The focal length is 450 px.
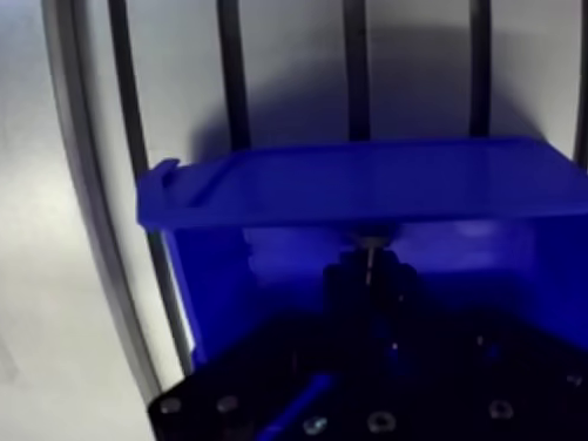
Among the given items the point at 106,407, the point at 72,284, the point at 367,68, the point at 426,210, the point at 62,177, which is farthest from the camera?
the point at 106,407

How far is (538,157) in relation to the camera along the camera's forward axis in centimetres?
14.3

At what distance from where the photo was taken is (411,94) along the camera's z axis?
169 mm

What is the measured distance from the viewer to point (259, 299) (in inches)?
8.49

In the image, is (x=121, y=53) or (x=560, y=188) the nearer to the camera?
(x=560, y=188)

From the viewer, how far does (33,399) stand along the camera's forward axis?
28.5 centimetres

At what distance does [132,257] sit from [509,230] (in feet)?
0.61

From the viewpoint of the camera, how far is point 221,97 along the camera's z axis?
0.18 metres

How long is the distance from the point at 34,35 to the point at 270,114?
11.5 centimetres

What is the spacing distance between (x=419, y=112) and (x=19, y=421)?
1.262 ft

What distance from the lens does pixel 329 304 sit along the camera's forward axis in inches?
5.72

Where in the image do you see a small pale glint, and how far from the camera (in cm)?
[376, 244], 18.0 cm

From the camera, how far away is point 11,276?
230 mm

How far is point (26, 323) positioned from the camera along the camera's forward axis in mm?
246

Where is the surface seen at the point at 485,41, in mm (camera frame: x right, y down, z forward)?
(77, -72, 160)

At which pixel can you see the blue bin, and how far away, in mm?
(403, 188), 129 mm

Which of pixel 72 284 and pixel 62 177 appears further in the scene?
pixel 72 284

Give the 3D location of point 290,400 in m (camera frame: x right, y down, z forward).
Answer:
(-0.001, 0.053, 0.126)

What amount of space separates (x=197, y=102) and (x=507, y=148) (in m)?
0.13
